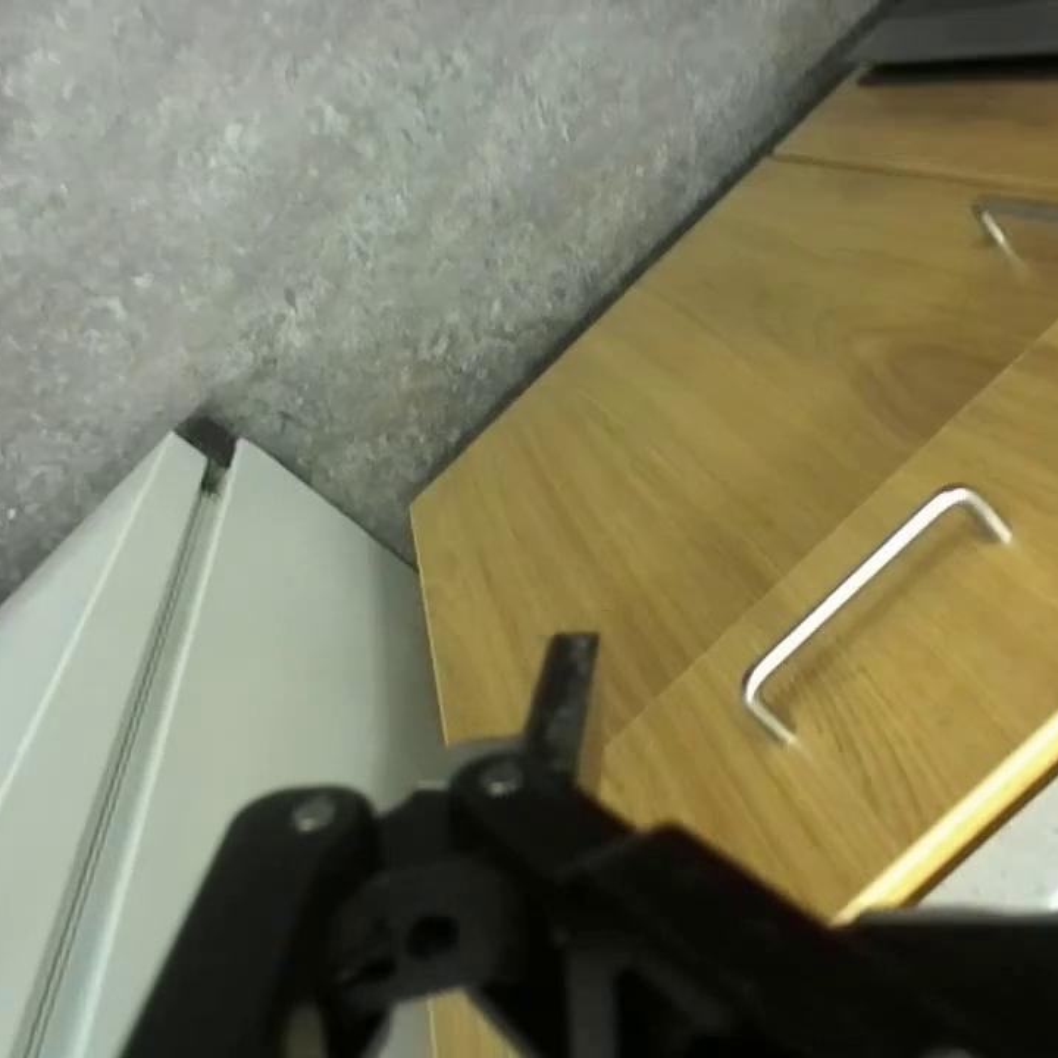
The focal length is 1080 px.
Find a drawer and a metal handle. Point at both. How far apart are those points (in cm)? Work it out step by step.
Drawer: at (838, 310), depth ≈ 64.0 cm
Metal handle: at (955, 497), depth ≈ 35.7 cm
Gap across the image ≈ 12.0 cm
Depth gap = 64.0 - 35.7 = 28.3 cm
Straight-line distance = sqrt(gap across the image^2 + depth gap^2) = sqrt(12.0^2 + 28.3^2) = 30.7 cm
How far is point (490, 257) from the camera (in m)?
1.048
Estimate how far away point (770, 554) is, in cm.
51.8
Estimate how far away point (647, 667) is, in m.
0.529
